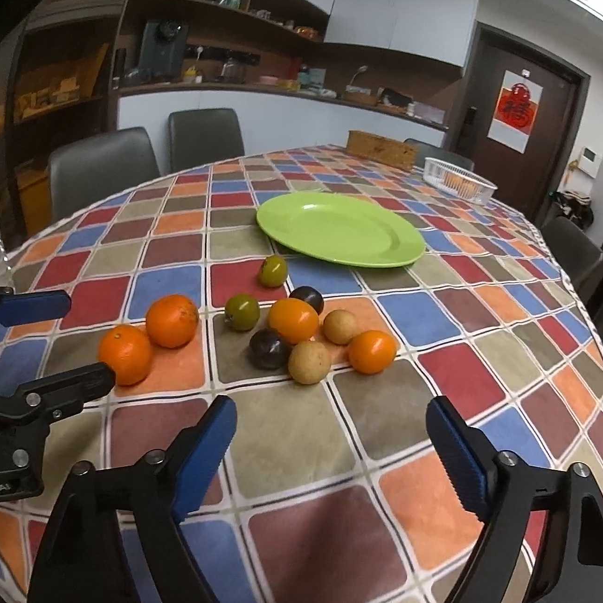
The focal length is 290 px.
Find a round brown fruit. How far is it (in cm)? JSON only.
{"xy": [309, 362], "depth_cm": 17.8}
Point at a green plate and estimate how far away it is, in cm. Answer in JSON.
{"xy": [338, 229], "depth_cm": 37.7}
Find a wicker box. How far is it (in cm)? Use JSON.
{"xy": [387, 151], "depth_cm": 88.8}
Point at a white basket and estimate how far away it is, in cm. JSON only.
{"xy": [444, 176], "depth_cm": 75.2}
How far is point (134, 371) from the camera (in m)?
0.147
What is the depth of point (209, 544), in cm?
10.1
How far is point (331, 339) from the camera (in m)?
0.217
